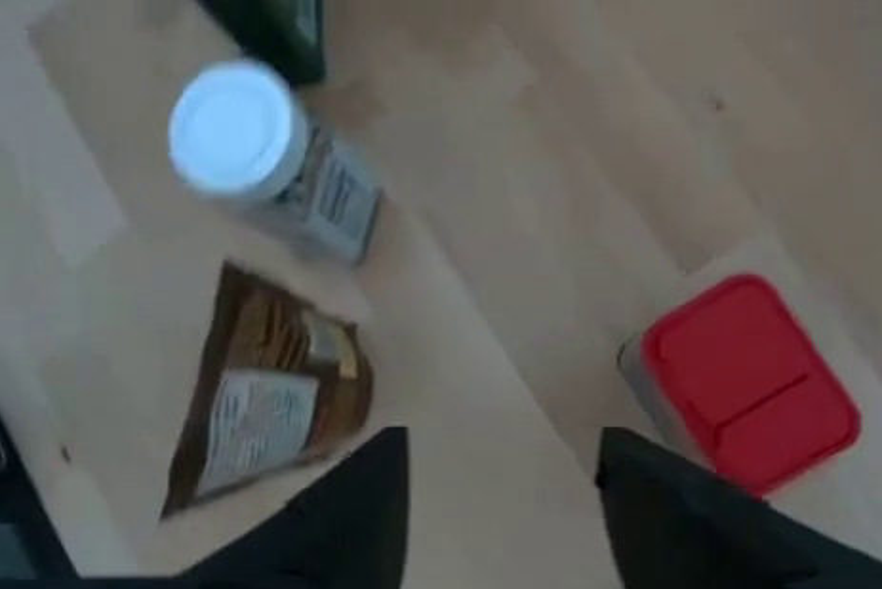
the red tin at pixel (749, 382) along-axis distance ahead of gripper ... 8.9 cm
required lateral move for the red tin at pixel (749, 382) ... Right
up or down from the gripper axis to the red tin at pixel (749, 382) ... Down
